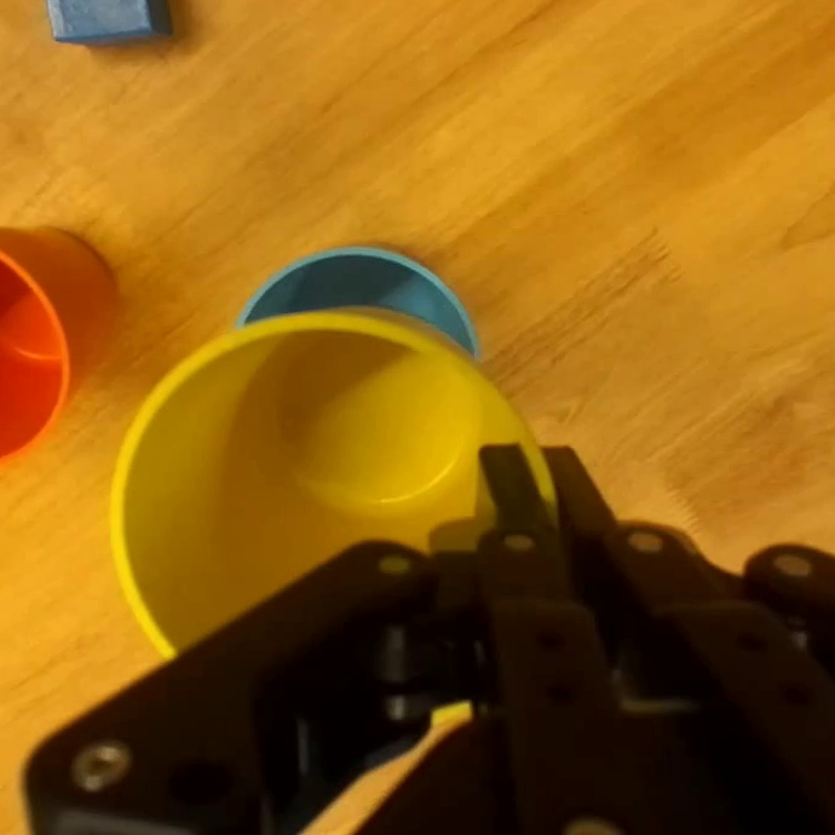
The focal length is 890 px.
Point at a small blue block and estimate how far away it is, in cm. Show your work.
Pixel: (122, 7)
Opposite edges: (47, 3), (167, 3)
Apparent size = 167 - 47 = 120 px
True size: about 3.9 cm
Distance from the camera = focal length * true size / apparent size = 890 * 3.9 / 120 = 28.9 cm
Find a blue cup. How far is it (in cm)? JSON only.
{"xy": [343, 276], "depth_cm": 32.6}
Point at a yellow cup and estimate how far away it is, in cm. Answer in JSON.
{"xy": [310, 431], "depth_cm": 22.9}
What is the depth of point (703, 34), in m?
0.31
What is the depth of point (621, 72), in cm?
31.8
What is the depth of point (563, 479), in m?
0.15
